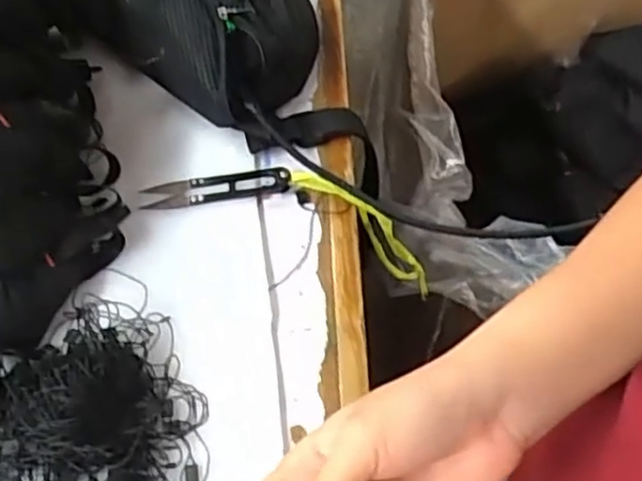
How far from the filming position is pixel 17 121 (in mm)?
403

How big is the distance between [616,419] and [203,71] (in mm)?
334

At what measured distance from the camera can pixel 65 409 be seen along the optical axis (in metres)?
0.365

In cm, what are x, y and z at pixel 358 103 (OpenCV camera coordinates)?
(6.6, -24.9, 131.7)

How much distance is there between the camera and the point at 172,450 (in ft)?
1.271

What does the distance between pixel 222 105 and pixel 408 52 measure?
14.01 inches

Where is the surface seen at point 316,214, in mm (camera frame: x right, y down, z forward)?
(-3, -17, 478)

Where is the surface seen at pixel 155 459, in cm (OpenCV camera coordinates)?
(-9.1, 12.1, 38.4)

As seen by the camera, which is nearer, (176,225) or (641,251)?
(641,251)

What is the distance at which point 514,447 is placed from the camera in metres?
0.306

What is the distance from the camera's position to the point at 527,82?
111.6 centimetres

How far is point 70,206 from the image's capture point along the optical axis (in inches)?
18.51

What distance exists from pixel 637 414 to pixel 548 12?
2.676ft

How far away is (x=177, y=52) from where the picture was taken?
507 mm

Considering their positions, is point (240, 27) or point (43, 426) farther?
point (240, 27)

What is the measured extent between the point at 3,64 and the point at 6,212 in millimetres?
87

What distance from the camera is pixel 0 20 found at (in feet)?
1.342

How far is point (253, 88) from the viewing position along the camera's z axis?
0.503 m

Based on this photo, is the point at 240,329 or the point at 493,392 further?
the point at 240,329

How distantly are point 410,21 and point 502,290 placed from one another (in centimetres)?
37.6

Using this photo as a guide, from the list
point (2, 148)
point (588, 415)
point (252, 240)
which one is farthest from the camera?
point (252, 240)

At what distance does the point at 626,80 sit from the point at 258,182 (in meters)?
0.715

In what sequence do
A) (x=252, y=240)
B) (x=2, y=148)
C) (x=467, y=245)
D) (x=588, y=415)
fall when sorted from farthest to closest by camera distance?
(x=467, y=245) → (x=252, y=240) → (x=2, y=148) → (x=588, y=415)
